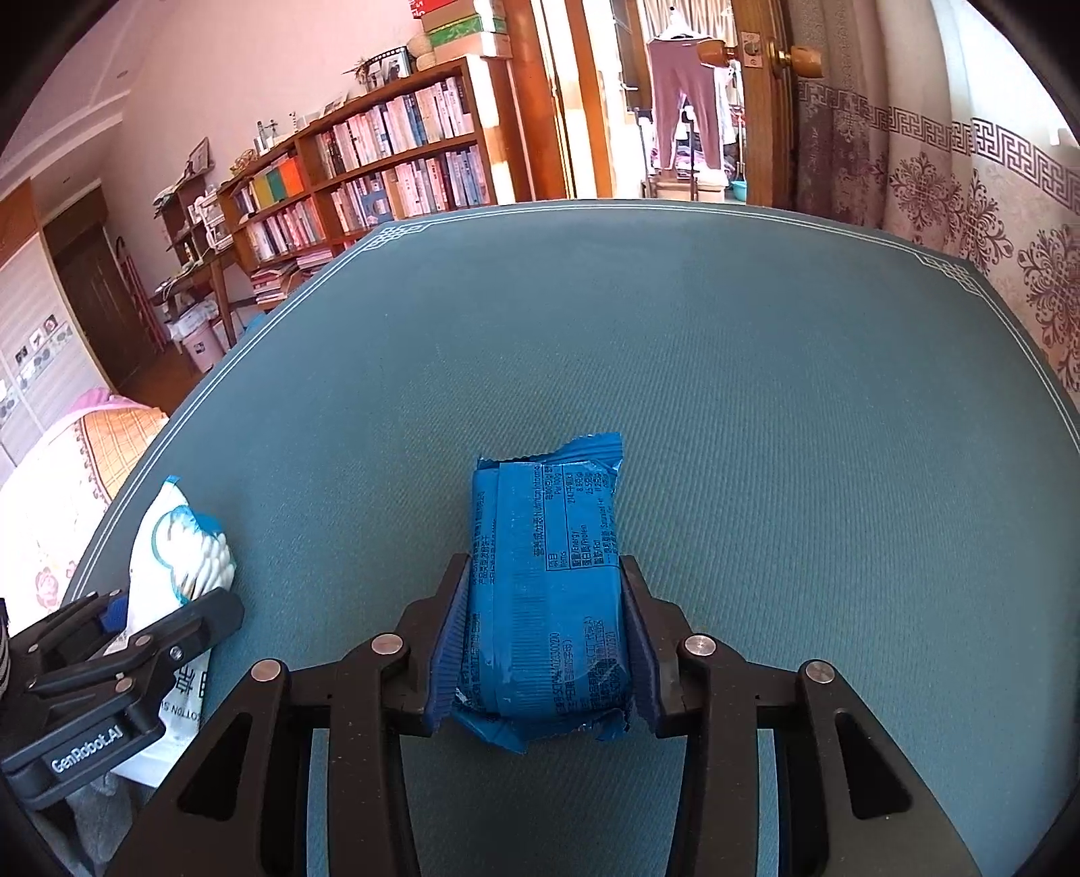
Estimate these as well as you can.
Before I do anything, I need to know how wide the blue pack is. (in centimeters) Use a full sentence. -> The real-world width of the blue pack is close to 3.9 cm.
